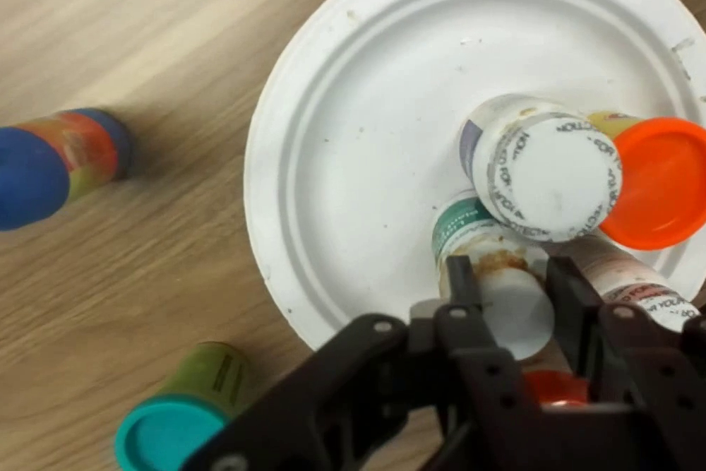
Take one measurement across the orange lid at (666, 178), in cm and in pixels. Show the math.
Actual size ≈ 4.9 cm
Edge pixels: (656, 248), (676, 118)
Size in pixels = √((676 - 656)² + (248 - 118)²) = 132 px
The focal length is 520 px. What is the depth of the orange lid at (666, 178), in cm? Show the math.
Distance = focal length × actual size / size in pixels = 520 × 4.9 / 132 = 19.3 cm
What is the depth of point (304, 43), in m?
0.20
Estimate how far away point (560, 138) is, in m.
0.15
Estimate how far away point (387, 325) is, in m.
0.12
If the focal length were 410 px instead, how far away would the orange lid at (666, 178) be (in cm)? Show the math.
Distance = focal length × actual size / size in pixels = 410 × 4.9 / 132 = 15.2 cm
